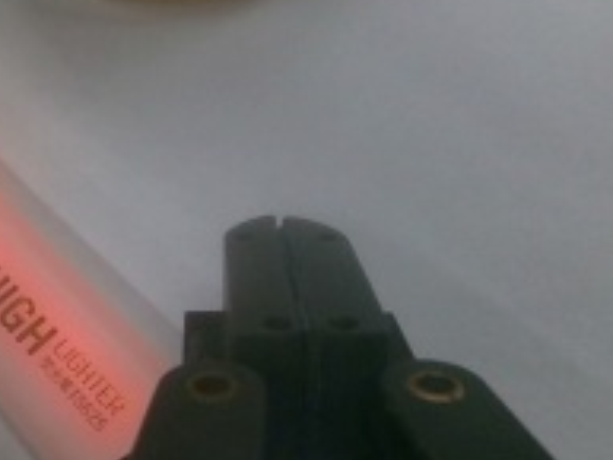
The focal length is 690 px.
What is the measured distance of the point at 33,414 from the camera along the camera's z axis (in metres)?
0.11

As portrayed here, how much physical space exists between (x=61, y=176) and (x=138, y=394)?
58 mm

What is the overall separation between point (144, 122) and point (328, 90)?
41 millimetres

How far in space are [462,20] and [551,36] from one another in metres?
0.02

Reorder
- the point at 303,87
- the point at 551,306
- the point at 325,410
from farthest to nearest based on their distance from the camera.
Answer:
the point at 303,87 → the point at 551,306 → the point at 325,410

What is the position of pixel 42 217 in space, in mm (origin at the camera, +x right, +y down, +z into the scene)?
(-55, -3, 138)

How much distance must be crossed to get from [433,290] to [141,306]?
2.17 inches

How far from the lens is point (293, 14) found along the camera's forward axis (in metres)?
0.17

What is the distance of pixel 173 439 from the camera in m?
0.06

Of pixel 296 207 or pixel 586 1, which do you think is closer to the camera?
pixel 296 207

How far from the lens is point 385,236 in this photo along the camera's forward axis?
138 mm

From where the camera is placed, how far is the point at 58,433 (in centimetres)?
10.5

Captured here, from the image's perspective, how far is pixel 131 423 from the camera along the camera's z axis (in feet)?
0.34

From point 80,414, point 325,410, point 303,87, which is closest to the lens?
point 325,410

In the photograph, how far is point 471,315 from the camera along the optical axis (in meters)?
0.13

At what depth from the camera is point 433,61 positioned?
0.523ft

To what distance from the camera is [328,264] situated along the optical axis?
0.09 m

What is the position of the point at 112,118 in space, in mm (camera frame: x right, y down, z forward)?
(-43, -25, 150)

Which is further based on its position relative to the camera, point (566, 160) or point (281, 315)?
point (566, 160)

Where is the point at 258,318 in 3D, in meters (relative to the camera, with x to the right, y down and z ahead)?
(-0.006, 0.010, 0.079)

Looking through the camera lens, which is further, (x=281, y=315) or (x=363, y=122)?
(x=363, y=122)

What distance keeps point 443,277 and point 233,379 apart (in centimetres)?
7.3
